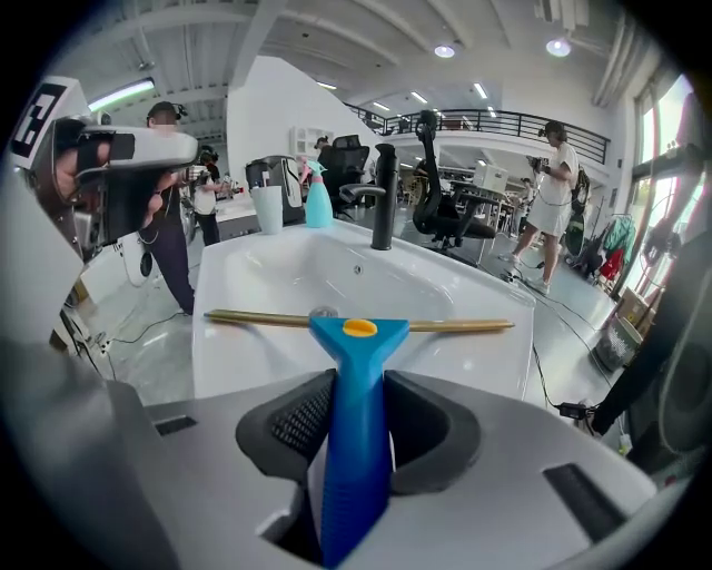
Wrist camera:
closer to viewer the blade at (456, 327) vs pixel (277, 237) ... The blade at (456, 327).
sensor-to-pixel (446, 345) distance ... 5.7 inches.
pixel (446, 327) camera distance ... 5.9 inches.
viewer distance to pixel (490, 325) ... 5.8 inches.
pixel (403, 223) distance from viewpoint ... 127.0 inches.
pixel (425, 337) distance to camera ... 6.0 inches.
